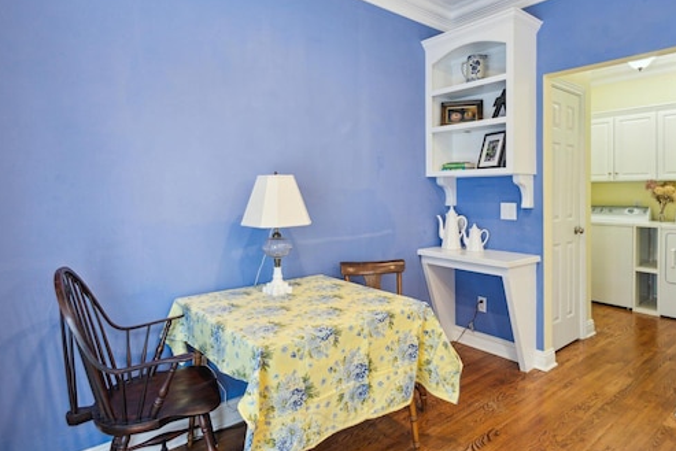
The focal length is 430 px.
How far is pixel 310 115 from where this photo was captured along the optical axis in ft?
8.92

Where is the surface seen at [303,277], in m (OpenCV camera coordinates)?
(-0.21, 0.32, 2.71)

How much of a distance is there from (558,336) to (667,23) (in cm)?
224

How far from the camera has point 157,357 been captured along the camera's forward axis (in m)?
2.05

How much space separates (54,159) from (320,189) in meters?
1.41

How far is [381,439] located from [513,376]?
1.20m

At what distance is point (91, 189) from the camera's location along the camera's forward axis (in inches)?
79.1

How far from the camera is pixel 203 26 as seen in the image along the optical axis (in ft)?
7.47

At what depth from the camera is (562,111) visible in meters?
3.19

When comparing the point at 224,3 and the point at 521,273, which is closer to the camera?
the point at 224,3

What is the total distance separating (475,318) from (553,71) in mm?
1999

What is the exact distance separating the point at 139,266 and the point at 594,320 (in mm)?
3971

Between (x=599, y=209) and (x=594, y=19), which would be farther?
(x=599, y=209)

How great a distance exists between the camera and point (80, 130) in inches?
77.6

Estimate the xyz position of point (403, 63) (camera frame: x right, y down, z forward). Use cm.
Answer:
(51, -124, 323)

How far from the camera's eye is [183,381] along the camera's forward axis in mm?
1935

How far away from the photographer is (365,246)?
308 centimetres

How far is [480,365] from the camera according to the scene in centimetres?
319

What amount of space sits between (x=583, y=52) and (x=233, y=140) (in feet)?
7.54

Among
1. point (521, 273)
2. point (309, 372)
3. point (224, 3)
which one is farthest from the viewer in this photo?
point (521, 273)

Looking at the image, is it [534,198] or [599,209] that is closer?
[534,198]

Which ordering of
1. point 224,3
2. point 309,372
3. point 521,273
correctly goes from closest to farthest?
point 309,372 → point 224,3 → point 521,273

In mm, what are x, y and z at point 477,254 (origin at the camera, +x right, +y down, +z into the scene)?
(1049, 211, 3191)
